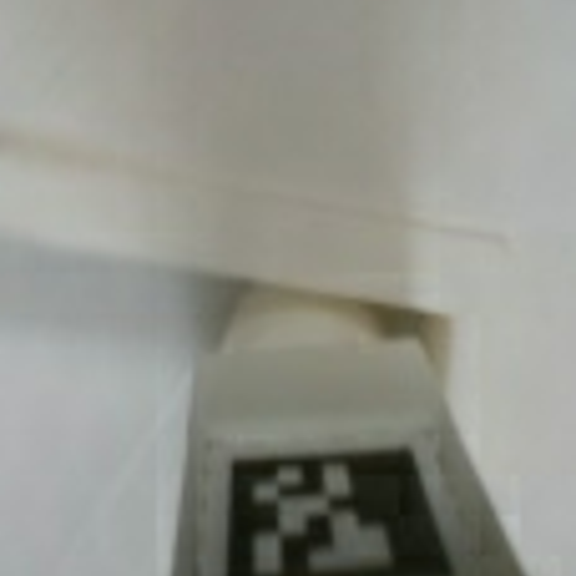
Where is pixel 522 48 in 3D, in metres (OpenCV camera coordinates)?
(0.030, -0.017, 0.105)

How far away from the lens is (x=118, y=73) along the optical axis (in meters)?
0.11

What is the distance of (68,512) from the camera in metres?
0.14

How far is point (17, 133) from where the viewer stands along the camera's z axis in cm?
10.8

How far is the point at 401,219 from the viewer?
108 mm

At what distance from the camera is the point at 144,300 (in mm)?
137

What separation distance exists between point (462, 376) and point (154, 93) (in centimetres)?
4.7

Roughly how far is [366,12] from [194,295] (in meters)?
0.05

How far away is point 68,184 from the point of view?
0.11 meters

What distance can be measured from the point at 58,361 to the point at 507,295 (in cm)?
7.7

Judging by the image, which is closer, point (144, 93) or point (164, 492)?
point (144, 93)

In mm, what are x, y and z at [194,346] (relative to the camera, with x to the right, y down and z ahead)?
(-16, 6, 138)

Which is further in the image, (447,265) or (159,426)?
(159,426)

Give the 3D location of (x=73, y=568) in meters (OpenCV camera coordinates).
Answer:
(-0.039, 0.029, 0.144)

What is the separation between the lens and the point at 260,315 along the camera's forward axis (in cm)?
11.5

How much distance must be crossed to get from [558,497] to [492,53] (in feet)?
0.12

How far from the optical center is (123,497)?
142mm

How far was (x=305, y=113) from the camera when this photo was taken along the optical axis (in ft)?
0.35

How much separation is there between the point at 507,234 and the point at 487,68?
1.3cm

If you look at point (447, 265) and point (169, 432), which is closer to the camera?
point (447, 265)

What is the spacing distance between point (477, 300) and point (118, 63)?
5.1 cm
